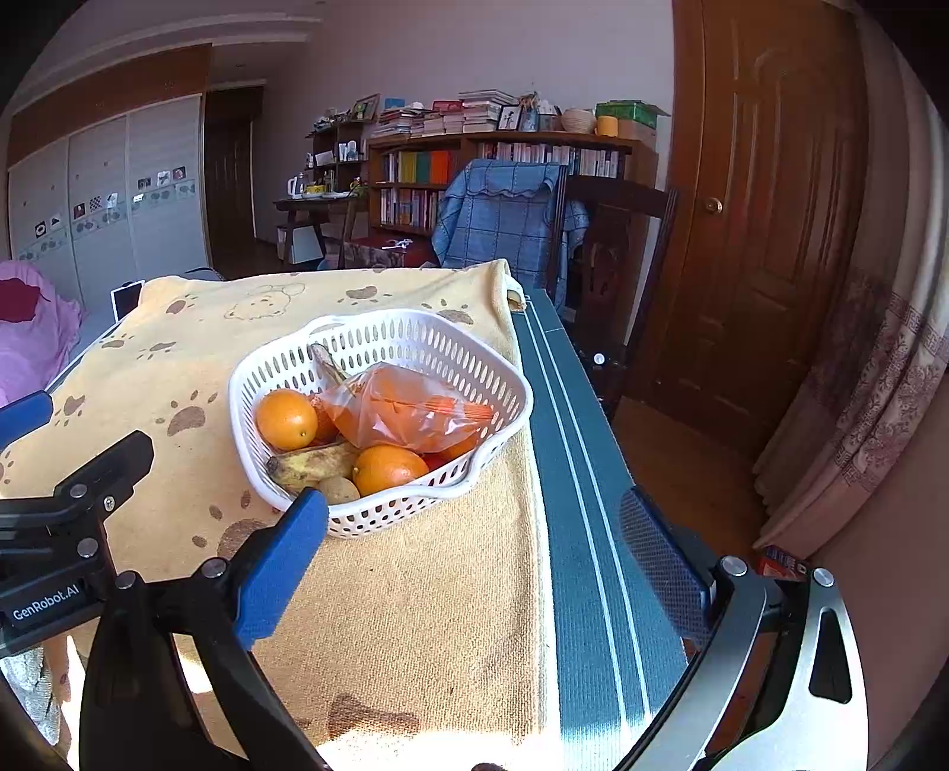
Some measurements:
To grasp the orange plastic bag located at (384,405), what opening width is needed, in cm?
4.2 cm
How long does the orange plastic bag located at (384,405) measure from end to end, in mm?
105 mm
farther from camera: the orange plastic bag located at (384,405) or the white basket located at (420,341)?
the white basket
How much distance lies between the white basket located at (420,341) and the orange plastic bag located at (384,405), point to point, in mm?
118 mm
